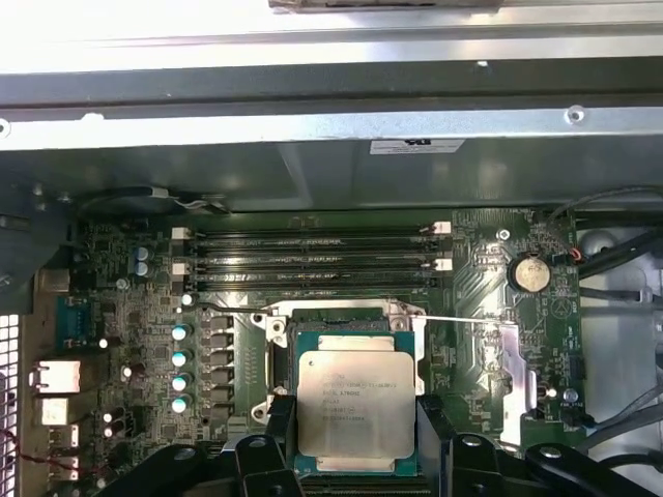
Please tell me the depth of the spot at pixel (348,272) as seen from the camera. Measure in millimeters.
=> 243 millimeters
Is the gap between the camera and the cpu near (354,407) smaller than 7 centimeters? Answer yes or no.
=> No
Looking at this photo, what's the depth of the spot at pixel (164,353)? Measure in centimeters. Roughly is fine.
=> 24 centimeters
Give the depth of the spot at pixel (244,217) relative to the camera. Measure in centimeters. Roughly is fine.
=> 25 centimeters
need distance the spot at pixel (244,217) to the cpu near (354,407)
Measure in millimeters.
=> 137 millimeters
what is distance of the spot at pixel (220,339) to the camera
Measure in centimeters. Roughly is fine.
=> 24 centimeters
